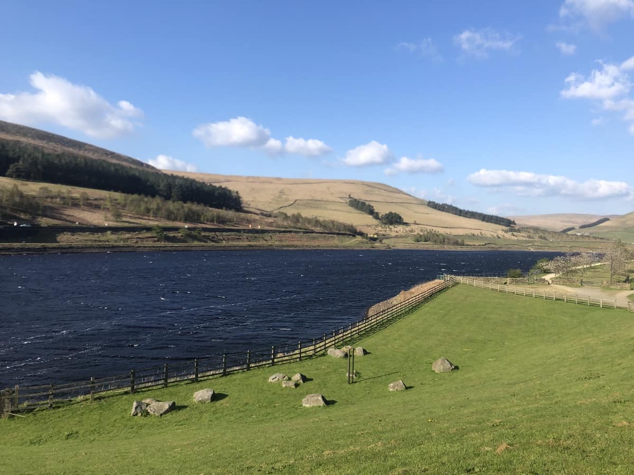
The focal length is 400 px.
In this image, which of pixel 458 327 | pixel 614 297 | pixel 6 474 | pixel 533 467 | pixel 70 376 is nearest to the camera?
pixel 533 467

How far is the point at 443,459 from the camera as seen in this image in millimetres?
11688

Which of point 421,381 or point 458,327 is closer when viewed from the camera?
point 421,381

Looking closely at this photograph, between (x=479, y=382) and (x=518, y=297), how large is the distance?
35875 mm

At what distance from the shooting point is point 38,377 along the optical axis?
32875mm

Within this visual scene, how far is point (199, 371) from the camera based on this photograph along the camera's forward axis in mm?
35062

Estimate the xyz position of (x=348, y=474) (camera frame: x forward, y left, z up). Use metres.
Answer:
(11.40, -0.91, -6.74)

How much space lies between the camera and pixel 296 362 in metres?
31.4

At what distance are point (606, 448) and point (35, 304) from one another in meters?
68.0

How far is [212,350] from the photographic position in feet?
134

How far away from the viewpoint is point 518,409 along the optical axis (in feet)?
53.8

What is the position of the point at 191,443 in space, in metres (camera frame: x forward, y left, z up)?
(16.77, 5.24, -8.59)

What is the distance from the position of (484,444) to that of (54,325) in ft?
168

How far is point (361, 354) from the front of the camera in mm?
32312

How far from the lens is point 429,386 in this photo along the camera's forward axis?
2452cm

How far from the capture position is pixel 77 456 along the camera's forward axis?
1620 centimetres

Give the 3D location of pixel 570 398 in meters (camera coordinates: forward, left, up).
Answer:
(17.17, -10.83, -6.90)

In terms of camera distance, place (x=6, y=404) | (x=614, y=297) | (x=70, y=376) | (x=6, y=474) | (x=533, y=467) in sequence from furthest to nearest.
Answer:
(x=614, y=297), (x=70, y=376), (x=6, y=404), (x=6, y=474), (x=533, y=467)

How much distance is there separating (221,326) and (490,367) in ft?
109

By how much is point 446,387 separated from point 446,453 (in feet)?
40.3

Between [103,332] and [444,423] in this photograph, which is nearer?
[444,423]

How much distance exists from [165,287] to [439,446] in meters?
72.6

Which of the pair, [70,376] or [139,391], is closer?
[139,391]
